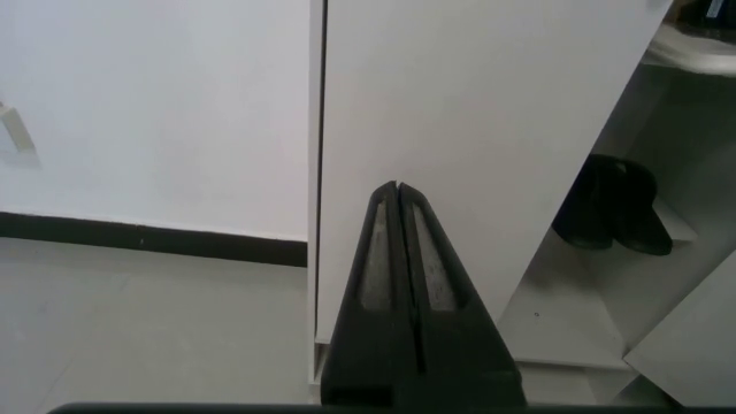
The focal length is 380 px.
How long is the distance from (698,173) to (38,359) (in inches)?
40.17

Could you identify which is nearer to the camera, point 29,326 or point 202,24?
point 202,24

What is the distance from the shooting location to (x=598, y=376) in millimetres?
637

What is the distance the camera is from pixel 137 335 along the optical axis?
660 millimetres

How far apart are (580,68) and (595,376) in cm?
58.3

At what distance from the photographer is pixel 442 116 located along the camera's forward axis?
1.013ft

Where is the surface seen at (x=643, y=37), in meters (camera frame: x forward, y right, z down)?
(0.269, 0.200, -0.125)

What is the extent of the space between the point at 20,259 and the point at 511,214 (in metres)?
0.925

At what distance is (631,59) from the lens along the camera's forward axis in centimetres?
27.8

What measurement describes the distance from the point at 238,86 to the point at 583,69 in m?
0.473

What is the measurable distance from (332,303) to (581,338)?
409 mm

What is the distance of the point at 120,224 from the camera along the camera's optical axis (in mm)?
754

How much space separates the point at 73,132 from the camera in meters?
0.639

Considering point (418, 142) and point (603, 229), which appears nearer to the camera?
point (418, 142)

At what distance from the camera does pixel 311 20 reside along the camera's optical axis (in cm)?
26.2

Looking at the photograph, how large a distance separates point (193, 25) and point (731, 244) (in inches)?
29.00

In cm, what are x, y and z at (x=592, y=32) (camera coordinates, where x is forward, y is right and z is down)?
(26.7, 16.3, -12.8)

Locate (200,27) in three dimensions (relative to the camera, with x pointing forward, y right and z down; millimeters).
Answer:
(529, -233, -260)

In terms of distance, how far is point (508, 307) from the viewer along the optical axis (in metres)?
0.618

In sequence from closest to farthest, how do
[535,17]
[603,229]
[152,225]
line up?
[535,17]
[603,229]
[152,225]

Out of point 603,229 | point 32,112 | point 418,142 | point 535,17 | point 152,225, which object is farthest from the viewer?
point 152,225

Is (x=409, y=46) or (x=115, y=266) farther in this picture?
(x=115, y=266)

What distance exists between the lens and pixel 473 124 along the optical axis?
31.3 cm
